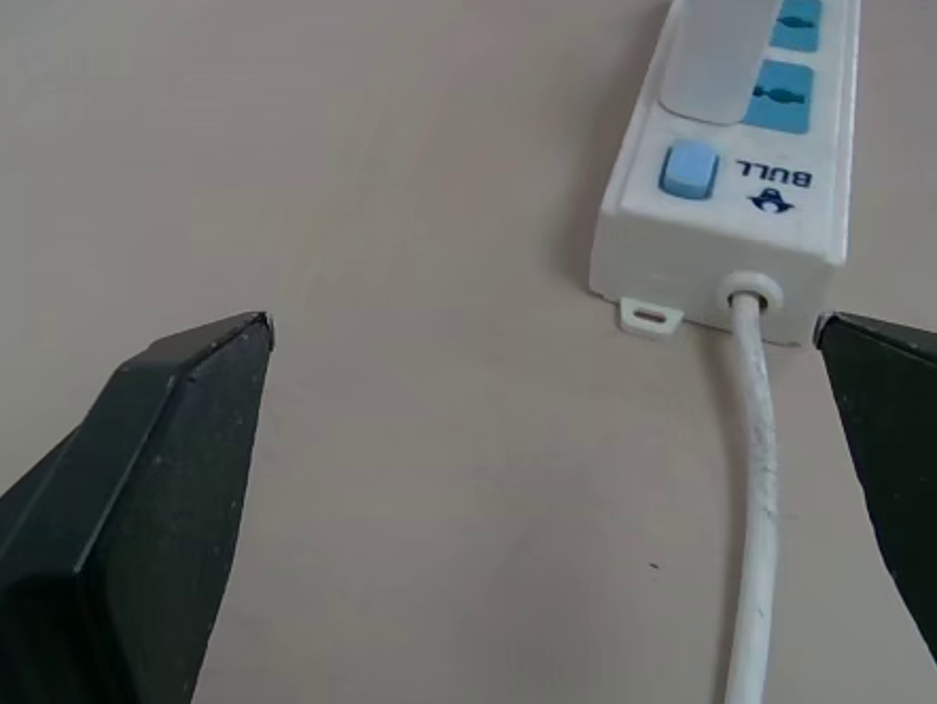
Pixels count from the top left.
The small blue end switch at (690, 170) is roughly 1.2 centimetres across.
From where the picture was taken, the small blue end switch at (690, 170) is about 19.7 centimetres away.
